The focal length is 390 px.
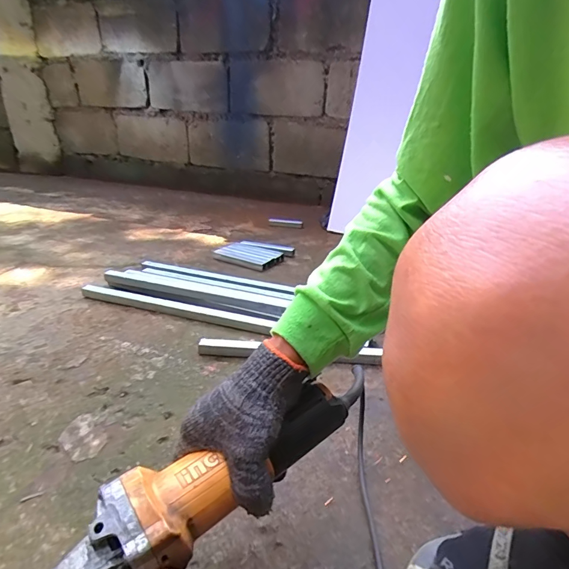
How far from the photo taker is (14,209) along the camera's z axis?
1.43 metres

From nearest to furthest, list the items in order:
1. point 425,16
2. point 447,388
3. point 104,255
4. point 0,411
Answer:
point 447,388 → point 0,411 → point 104,255 → point 425,16

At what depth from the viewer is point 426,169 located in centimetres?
31.5

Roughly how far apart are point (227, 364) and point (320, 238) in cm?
68.7

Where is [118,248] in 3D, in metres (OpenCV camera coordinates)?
(-0.481, -0.105, 1.123)

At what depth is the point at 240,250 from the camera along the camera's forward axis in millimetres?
1081

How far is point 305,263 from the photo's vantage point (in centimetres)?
103.6

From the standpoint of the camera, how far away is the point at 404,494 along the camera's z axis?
1.433 ft

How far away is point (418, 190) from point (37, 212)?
4.880 ft

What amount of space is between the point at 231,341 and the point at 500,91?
1.724ft

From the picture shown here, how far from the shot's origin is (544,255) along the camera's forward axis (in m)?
0.09

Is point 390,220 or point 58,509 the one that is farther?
point 58,509

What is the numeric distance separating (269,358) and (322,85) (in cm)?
137.1

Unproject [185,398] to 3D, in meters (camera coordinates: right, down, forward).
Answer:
(-0.143, 0.165, 0.563)

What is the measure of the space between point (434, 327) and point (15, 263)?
115.1cm

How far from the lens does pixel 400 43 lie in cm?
122.8

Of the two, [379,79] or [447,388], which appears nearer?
[447,388]

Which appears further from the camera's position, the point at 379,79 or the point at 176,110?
the point at 176,110

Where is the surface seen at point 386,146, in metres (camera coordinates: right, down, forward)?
(0.344, -0.466, 1.311)

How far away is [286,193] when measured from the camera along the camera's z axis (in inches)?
64.29

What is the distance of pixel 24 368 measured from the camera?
61.2 centimetres

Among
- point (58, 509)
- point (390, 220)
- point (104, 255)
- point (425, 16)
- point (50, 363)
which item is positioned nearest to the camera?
point (390, 220)

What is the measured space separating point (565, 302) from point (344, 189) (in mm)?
1271
